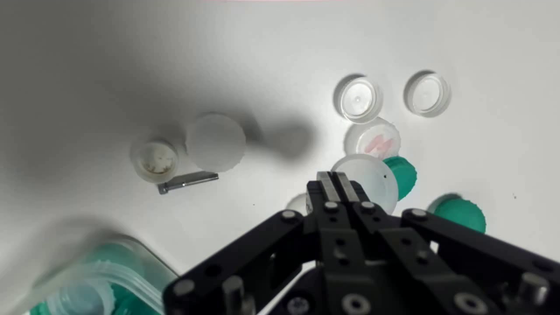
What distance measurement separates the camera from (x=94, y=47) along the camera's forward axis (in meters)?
0.173

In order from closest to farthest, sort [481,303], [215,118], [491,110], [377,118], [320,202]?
[481,303]
[320,202]
[215,118]
[377,118]
[491,110]

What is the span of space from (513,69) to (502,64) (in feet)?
0.038

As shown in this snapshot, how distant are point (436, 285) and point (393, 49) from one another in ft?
0.586

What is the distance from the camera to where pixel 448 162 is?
9.84 inches

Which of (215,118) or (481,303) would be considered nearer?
(481,303)

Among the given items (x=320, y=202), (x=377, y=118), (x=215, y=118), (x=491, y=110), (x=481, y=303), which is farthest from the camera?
(x=491, y=110)

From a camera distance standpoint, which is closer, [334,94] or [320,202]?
[320,202]

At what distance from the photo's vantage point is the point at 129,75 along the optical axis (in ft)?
0.595

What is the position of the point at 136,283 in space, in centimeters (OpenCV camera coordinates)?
(-8.2, 7.5, 17.6)

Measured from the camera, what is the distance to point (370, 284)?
0.076 m

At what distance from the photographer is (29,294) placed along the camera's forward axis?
200 mm

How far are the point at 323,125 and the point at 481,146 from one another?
0.469ft

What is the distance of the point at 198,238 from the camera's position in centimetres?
22.3

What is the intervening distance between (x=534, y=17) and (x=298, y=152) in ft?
0.675

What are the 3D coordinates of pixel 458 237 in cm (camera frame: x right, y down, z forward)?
(6.5, 2.8, 10.6)

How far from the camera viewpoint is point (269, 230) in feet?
0.363

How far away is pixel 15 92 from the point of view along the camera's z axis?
17.2 centimetres

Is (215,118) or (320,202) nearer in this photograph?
(320,202)

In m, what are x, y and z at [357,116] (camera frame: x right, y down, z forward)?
(0.060, -0.030, 0.219)

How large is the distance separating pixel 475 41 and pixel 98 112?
266 mm

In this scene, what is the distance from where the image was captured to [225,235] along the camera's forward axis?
0.227 m

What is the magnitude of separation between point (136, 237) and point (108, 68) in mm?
115
